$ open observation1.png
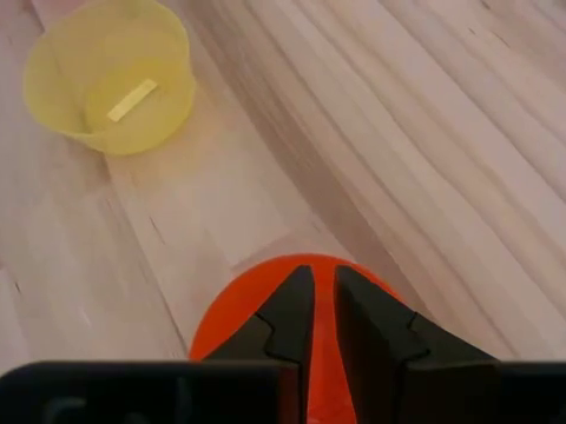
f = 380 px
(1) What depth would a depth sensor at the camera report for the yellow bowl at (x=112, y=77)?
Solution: 0.319 m from the camera.
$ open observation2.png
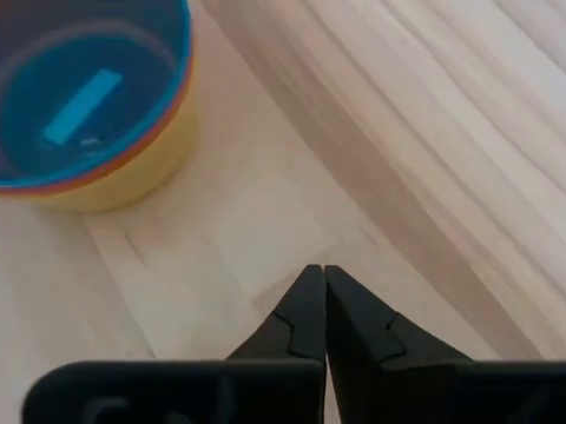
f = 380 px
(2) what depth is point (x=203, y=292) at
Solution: Point (x=203, y=292) sits about 0.172 m away.
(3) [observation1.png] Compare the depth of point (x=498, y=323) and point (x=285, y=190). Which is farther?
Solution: Point (x=285, y=190), it's more distant.
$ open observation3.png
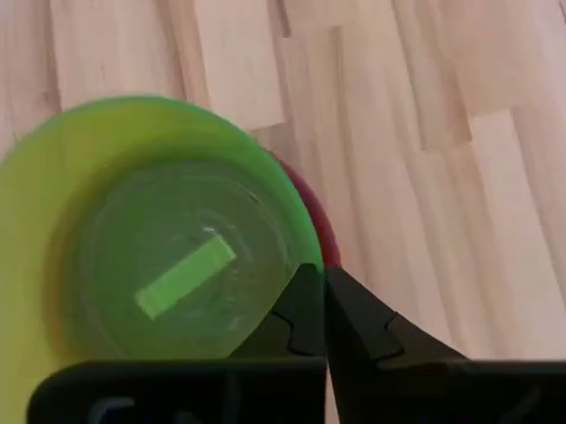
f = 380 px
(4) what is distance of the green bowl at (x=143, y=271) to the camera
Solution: About 0.140 m from the camera.
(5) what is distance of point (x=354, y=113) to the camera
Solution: Approximately 0.217 m.
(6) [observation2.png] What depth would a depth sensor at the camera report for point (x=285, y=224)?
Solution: It's 0.181 m away.
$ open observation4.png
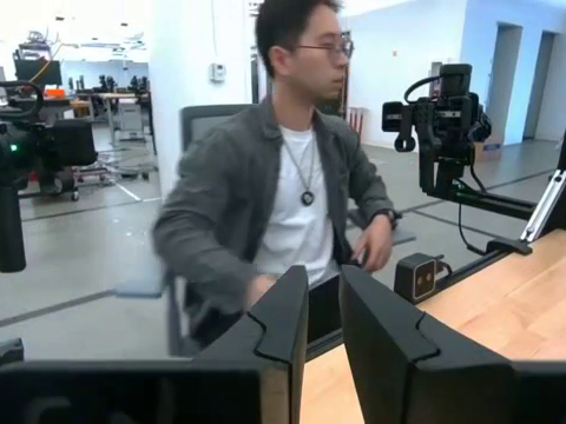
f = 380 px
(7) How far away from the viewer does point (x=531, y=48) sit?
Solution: 4.764 m.
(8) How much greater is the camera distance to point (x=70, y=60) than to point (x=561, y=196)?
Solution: Just about 3.581 m.
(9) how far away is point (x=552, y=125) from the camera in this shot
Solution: I'd estimate 5.003 m.
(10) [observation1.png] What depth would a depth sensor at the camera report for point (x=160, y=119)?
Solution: Depth: 0.284 m.
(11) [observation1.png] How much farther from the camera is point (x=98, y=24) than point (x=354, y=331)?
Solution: Point (x=98, y=24) is farther by 0.214 m.
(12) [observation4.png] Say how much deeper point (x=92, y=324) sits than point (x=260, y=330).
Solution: The gap is 1.694 m.
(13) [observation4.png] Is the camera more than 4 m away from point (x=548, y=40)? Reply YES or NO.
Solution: YES
